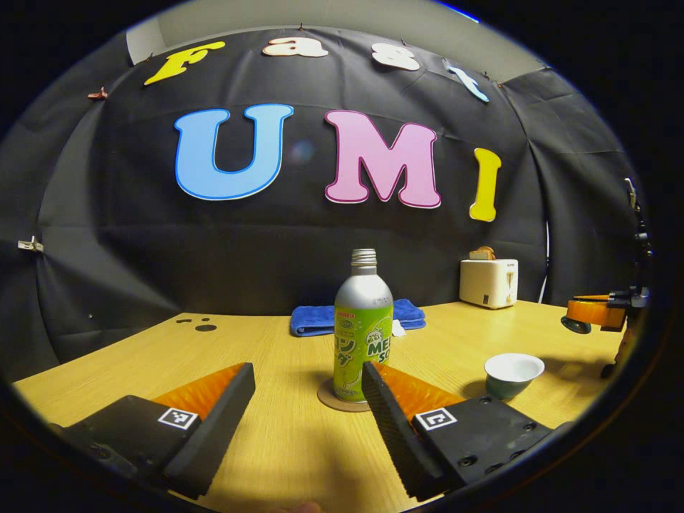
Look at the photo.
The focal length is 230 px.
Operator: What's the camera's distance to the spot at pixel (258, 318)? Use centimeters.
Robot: 51.6
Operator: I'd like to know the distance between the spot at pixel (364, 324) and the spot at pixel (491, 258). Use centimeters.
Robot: 61.9
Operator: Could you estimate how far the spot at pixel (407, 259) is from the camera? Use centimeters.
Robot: 58.7
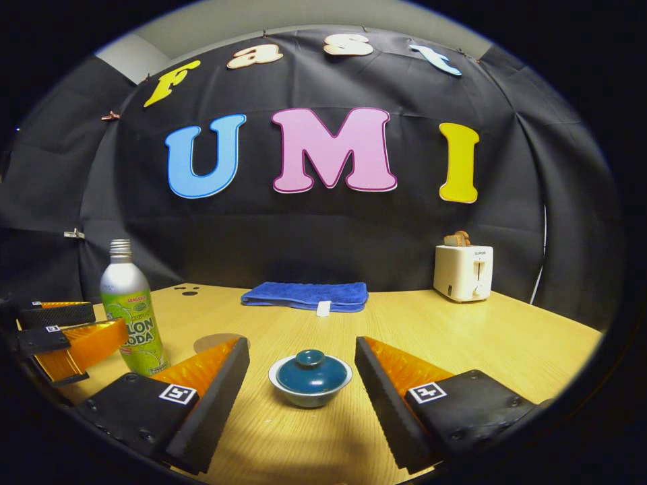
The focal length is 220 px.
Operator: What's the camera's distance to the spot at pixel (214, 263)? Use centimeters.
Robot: 71.9
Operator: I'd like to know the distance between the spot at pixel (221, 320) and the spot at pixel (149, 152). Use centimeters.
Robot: 78.7
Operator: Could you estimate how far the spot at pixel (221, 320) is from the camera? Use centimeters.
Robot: 42.4
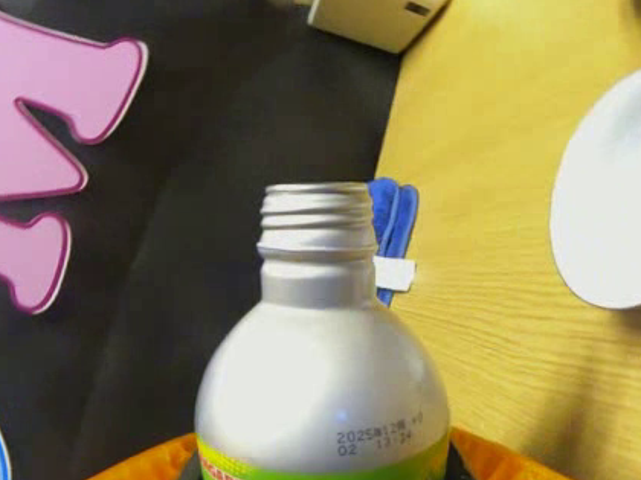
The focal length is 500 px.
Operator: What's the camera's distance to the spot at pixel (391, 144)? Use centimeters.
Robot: 54.3
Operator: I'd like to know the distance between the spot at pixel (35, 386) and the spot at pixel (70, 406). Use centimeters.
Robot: 4.1
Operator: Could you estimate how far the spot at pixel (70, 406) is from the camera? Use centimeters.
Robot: 40.9
